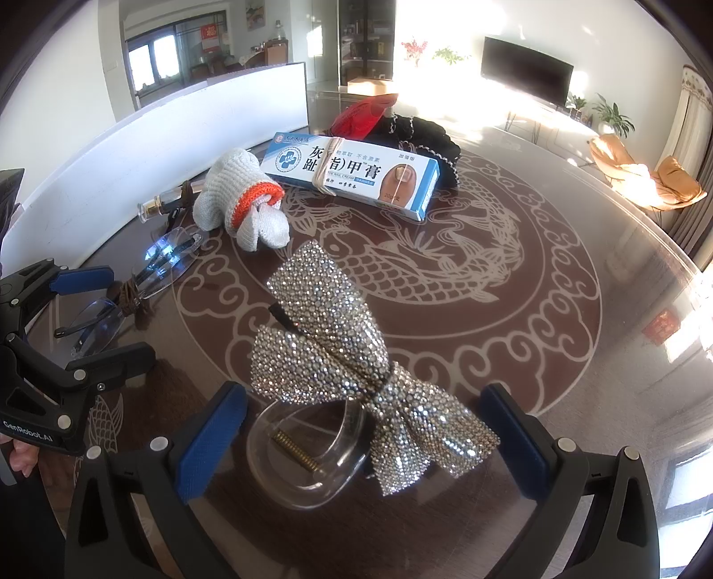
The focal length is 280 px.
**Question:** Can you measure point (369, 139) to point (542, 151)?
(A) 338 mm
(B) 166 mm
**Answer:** A

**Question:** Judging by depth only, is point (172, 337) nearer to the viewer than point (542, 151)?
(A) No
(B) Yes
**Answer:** B

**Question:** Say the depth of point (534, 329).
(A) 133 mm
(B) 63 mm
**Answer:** A

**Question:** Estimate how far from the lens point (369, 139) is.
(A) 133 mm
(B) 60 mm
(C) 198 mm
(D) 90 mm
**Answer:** C

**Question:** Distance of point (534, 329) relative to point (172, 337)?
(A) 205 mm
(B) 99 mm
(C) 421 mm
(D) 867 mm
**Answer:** A

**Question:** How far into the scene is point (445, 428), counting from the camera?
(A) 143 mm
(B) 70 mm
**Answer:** B

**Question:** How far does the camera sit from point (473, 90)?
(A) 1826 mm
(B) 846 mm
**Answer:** A

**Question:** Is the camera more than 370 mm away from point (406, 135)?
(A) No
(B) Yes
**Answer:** A

